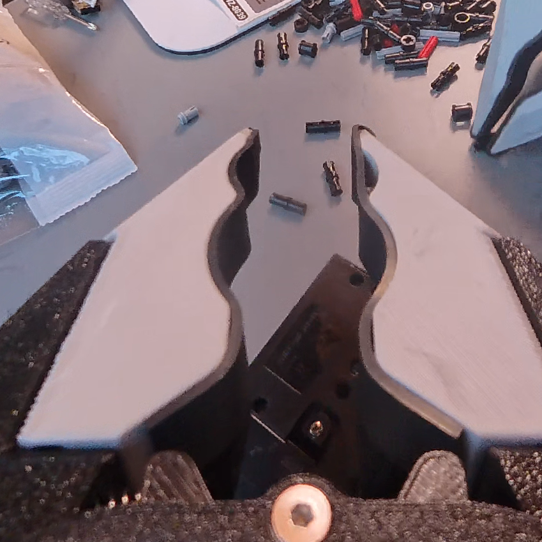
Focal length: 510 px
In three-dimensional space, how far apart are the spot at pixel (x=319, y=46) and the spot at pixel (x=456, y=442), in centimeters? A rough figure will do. 23
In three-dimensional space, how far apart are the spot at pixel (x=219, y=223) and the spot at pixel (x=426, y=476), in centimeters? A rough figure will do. 6
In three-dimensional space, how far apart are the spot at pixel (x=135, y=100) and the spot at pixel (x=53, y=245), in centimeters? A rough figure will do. 8
